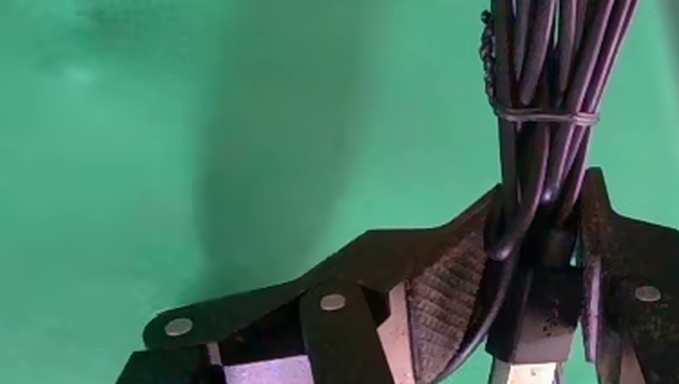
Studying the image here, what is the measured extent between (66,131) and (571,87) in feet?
0.717

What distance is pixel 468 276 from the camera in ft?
0.441

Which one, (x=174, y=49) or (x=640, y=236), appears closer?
(x=640, y=236)

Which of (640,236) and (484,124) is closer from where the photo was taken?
(640,236)

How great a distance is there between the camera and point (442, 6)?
0.332 meters

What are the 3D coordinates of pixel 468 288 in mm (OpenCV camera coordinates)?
(22, 17, 135)

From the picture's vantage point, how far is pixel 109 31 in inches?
11.90

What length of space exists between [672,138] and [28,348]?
0.952 feet

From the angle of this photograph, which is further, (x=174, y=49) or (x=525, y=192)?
(x=174, y=49)

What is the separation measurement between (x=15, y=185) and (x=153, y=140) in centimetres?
4.7

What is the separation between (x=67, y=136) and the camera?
30.3 centimetres

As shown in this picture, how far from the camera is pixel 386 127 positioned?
0.332 metres

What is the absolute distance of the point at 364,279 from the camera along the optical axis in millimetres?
120

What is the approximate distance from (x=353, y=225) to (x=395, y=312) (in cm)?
21.5

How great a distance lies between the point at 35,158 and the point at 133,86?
4.1 centimetres

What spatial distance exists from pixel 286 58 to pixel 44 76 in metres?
0.084

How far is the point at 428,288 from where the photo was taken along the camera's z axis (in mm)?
124

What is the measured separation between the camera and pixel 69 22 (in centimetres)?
29.8

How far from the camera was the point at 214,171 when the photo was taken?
1.039 feet

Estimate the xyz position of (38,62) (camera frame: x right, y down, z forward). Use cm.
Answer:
(-10.1, -4.5, 29.8)

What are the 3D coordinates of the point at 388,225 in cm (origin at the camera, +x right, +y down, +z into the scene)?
(2.2, 1.4, 33.6)
